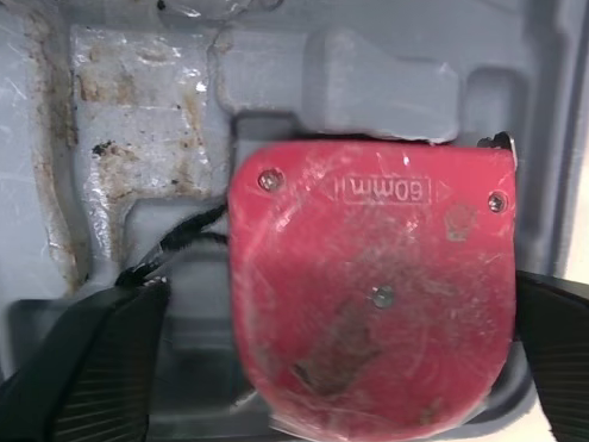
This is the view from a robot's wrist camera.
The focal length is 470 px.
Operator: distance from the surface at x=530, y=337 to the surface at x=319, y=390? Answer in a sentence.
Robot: The distance is about 4.3 centimeters.
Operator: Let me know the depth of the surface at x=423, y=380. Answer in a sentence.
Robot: It's 8.6 centimeters away.
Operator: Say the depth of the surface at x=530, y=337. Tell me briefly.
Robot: Looks like 9.1 centimeters.
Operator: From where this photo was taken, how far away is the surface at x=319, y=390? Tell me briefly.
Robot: Approximately 8.4 centimeters.
